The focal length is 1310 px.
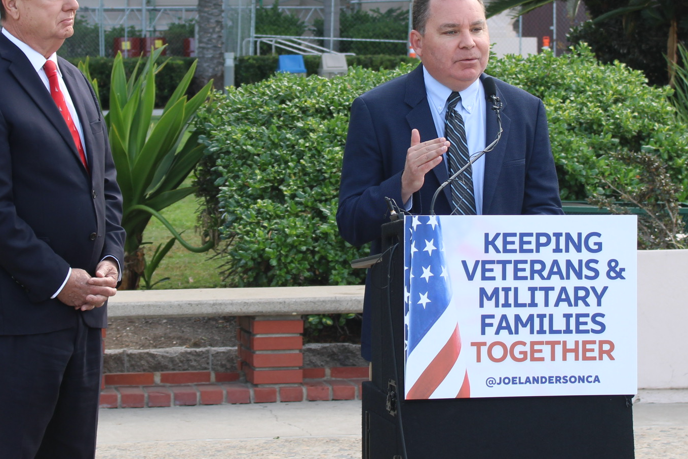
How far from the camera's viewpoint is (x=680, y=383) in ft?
22.6

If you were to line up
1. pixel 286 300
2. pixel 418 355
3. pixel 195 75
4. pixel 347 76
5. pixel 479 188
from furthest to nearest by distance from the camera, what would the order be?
pixel 195 75 → pixel 347 76 → pixel 286 300 → pixel 479 188 → pixel 418 355

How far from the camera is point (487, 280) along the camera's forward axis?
3.31 metres

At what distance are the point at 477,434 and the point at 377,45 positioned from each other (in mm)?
31881

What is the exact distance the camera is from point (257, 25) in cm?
3540

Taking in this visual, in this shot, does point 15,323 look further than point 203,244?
No

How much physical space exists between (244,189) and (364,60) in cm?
2254

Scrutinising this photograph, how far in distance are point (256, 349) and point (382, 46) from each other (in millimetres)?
28500

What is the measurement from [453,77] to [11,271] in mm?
1387

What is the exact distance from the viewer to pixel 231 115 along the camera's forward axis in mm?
7636

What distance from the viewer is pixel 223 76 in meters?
24.0

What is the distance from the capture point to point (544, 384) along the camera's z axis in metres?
3.34

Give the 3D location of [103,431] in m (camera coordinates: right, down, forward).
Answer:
(-1.13, 0.95, 6.22)

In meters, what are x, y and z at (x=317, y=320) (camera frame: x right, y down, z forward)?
(-0.14, 0.48, 6.97)

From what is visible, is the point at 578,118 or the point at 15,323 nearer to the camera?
the point at 15,323

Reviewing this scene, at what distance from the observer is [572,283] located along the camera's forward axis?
339 cm

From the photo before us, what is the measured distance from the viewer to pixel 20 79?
12.7ft

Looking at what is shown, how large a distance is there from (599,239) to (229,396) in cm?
360

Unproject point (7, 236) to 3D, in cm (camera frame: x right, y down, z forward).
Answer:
(-95, 2, 370)

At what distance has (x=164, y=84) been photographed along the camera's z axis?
29872 millimetres

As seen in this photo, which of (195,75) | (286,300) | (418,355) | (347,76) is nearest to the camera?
(418,355)

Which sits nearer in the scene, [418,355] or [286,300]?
[418,355]

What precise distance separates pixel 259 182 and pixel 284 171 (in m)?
0.15
